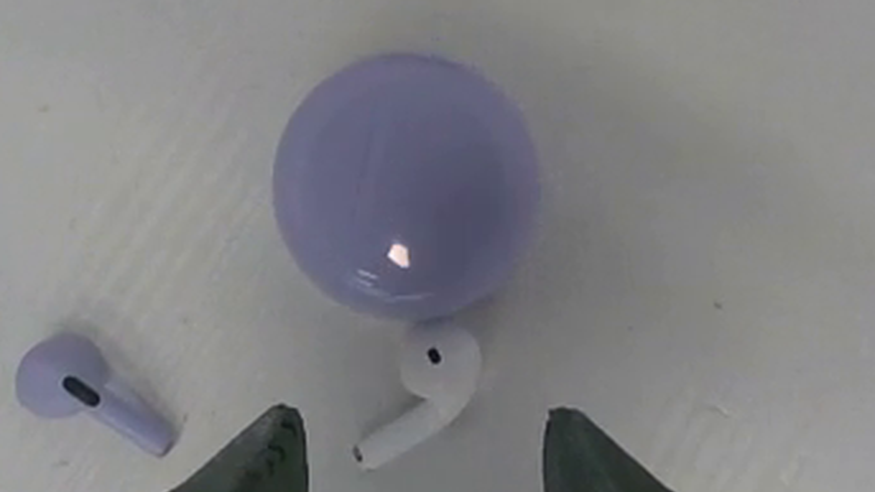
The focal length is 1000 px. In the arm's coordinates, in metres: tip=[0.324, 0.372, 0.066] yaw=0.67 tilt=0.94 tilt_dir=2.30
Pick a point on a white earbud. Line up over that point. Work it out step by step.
White earbud: pixel (432, 398)
Where the gripper would land: (445, 416)
Offset right in the picture ≈ -0.003 m
Offset up in the picture ≈ 0.003 m
Picture right, in the arm's axes = (cos(yaw), sin(yaw)) = (cos(0.67), sin(0.67)) = (0.784, 0.621)
Picture up, in the arm's axes = (-sin(yaw), cos(yaw)) = (-0.621, 0.784)
Move = offset right * picture right + offset up * picture up = -0.003 * (0.784, 0.621) + 0.003 * (-0.621, 0.784) = (-0.004, 0.000) m
New position = tip + move = (0.324, 0.372) + (-0.004, 0.000) = (0.320, 0.372) m
Length of the move = sqrt((-0.004)^2 + 0.000^2) = 0.004 m
Already lined up (within 0.02 m)? 0.004 < 0.02, so yes
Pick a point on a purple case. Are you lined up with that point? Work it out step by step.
Purple case: pixel (409, 187)
Where the gripper would land: (445, 416)
Offset right in the picture ≈ -0.006 m
Offset up in the picture ≈ 0.041 m
Picture right, in the arm's axes = (cos(yaw), sin(yaw)) = (cos(0.67), sin(0.67)) = (0.784, 0.621)
Picture up, in the arm's axes = (-sin(yaw), cos(yaw)) = (-0.621, 0.784)
Move = offset right * picture right + offset up * picture up = -0.006 * (0.784, 0.621) + 0.041 * (-0.621, 0.784) = (-0.030, 0.028) m
New position = tip + move = (0.324, 0.372) + (-0.030, 0.028) = (0.294, 0.400) m
Length of the move = sqrt((-0.030)^2 + 0.028^2) = 0.041 m
Lined up (within 0.02 m)? 0.041 >= 0.02, so no
